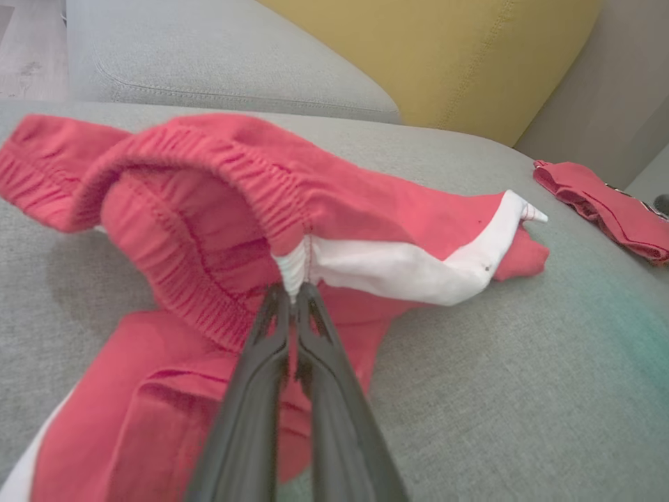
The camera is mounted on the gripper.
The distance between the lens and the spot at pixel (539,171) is 45.0 cm.
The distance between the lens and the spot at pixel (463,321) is 19.7 cm.
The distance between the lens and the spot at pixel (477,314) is 20.5 cm.
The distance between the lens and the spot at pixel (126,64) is 42.6 cm.
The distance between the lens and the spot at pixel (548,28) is 65.1 cm.
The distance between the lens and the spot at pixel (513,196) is 27.5 cm.
